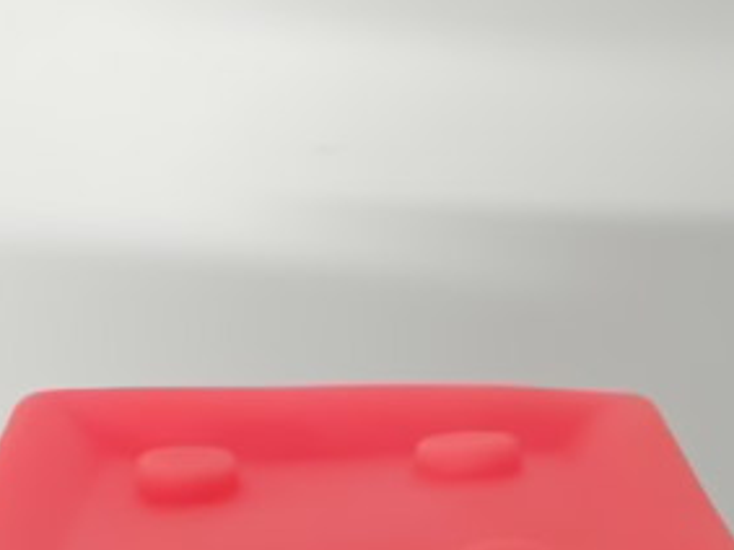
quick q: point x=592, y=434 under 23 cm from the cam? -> Yep.
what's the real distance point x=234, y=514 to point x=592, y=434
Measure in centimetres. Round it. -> 3 cm.
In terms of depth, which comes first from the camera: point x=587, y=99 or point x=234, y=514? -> Point x=234, y=514.
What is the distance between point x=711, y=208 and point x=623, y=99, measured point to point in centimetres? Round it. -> 2 cm.
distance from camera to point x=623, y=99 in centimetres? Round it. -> 21 cm.
